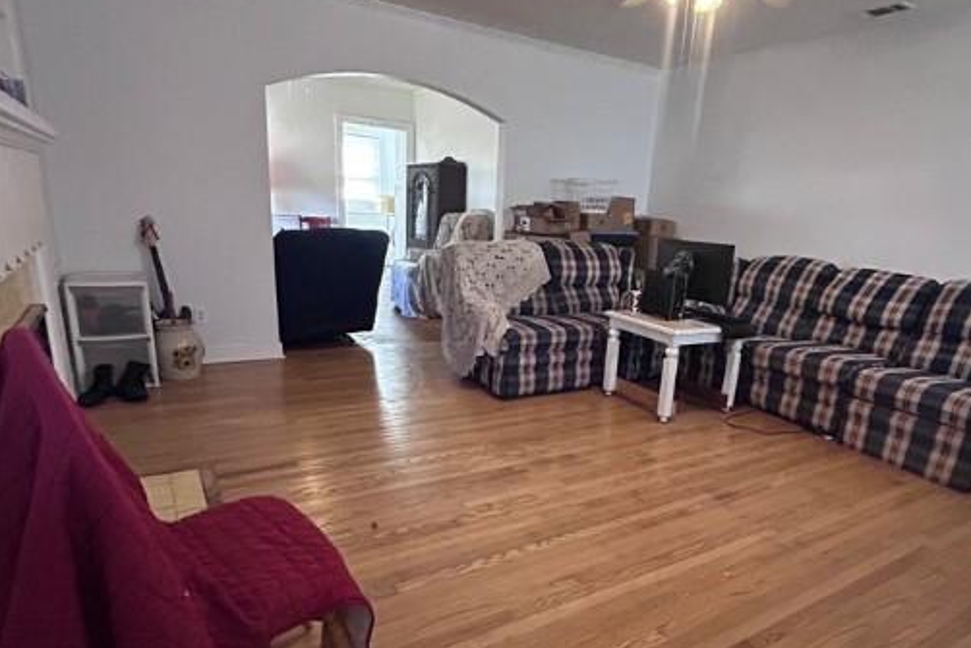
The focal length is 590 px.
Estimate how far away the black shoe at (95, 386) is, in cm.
344.7
